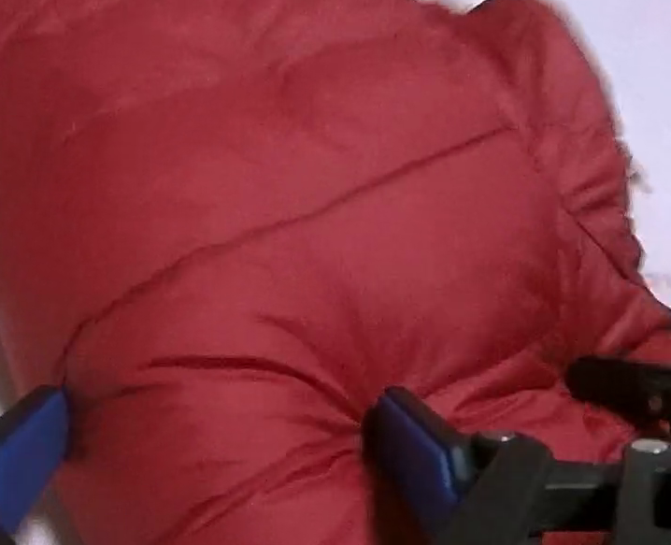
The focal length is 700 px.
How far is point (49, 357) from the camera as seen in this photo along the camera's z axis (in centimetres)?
13.8

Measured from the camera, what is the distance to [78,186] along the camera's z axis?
0.501ft

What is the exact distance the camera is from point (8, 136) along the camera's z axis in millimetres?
168

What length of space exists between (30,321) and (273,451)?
0.063m

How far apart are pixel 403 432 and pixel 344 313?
40 mm

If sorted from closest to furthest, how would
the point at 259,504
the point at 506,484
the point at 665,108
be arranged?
the point at 506,484 → the point at 259,504 → the point at 665,108

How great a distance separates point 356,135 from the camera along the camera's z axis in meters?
0.181

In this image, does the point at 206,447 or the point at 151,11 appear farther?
the point at 151,11

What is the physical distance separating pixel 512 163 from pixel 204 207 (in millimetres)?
96

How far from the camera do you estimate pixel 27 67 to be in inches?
6.87

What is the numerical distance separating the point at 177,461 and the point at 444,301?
80 millimetres

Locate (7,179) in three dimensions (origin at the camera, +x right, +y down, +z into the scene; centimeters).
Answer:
(-8.3, -2.4, 16.4)

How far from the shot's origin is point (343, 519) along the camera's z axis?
0.121 meters

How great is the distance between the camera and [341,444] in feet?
0.432

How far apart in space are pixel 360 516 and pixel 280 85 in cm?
11.6

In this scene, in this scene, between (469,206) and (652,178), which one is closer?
(469,206)

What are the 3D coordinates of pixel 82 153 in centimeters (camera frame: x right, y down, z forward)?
(-6.0, -2.8, 15.8)

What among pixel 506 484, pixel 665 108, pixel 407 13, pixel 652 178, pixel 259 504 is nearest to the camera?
pixel 506 484

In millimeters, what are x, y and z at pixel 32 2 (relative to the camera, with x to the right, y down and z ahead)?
(-91, -83, 189)

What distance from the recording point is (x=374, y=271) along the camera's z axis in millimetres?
165

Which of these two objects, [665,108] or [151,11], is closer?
[151,11]

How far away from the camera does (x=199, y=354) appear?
127 millimetres

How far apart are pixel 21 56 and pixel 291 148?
0.271 ft
